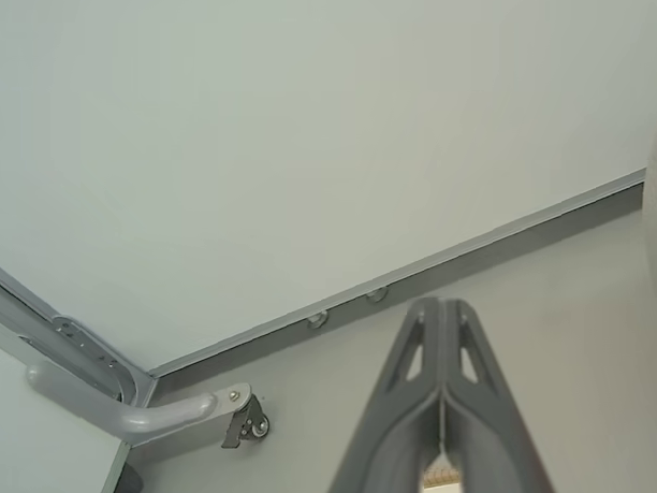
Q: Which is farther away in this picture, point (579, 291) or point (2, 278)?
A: point (2, 278)
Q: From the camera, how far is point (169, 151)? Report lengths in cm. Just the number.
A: 68.5
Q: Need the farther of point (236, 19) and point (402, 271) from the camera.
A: point (402, 271)
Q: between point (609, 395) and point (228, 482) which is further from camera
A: point (228, 482)
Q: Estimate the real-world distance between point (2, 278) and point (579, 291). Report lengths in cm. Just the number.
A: 80.0
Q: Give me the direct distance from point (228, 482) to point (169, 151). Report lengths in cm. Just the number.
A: 46.0
